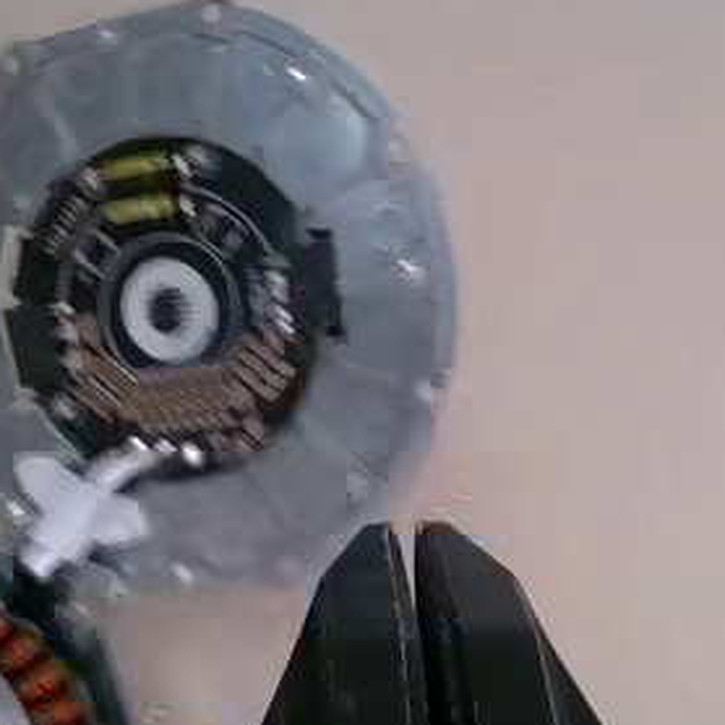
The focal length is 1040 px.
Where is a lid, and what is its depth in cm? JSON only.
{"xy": [176, 246], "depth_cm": 15.2}
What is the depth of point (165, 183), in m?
0.150
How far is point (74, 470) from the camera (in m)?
0.155
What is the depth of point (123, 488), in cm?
15.3
